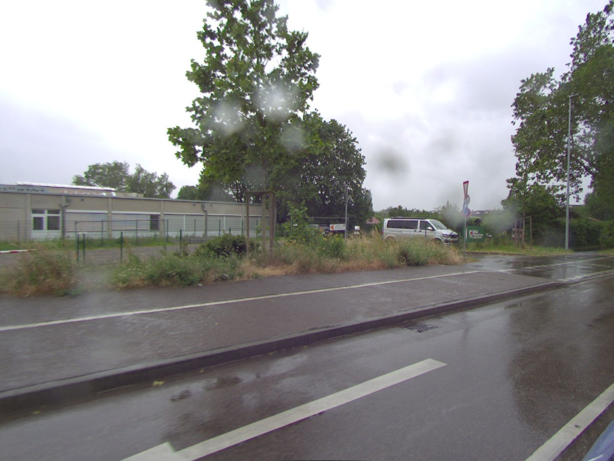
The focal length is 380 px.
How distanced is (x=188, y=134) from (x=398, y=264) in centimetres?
701

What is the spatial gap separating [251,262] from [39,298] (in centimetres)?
431

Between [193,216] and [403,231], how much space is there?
26.2 meters

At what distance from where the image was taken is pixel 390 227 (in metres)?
26.1

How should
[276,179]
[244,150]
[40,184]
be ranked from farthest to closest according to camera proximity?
[40,184] > [276,179] > [244,150]

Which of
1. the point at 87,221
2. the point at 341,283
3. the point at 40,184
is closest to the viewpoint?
the point at 341,283

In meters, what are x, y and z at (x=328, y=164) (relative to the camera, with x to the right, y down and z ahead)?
(2.51, -7.37, 44.34)

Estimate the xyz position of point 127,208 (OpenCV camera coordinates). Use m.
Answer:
(-17.12, -2.08, 37.25)

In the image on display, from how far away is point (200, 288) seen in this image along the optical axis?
754 centimetres

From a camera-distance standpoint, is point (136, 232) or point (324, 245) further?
point (136, 232)

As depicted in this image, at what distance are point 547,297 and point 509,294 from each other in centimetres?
81

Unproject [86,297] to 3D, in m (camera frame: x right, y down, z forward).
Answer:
(-3.68, 1.08, 6.55)

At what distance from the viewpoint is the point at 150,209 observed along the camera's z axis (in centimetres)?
3866

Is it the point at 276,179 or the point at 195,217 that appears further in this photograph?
the point at 276,179

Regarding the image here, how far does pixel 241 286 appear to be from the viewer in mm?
7782

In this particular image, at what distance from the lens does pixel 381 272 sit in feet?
34.2

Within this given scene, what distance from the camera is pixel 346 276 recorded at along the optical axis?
9.65 metres

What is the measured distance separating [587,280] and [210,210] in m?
37.3

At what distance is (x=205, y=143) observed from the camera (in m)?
10.1

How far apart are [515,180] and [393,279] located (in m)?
17.9

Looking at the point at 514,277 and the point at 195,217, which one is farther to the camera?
the point at 195,217

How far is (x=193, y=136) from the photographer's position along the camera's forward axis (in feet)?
33.0

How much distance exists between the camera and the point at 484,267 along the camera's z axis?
515 inches
